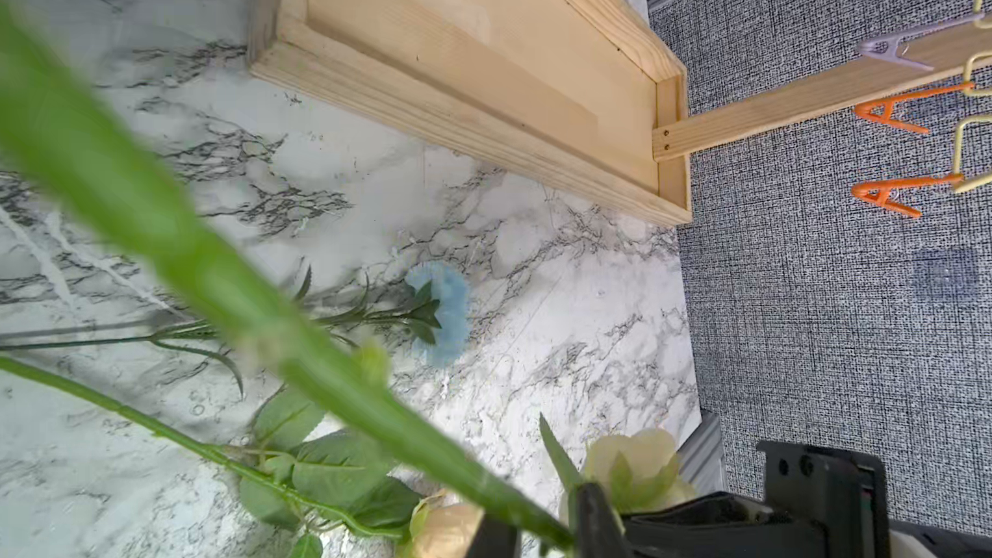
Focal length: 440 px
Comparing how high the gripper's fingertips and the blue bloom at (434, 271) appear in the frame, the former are lower.
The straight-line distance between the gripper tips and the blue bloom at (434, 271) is 23.2 centimetres.
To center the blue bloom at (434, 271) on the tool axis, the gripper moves 7.6 centimetres to the left and 6.2 centimetres down.
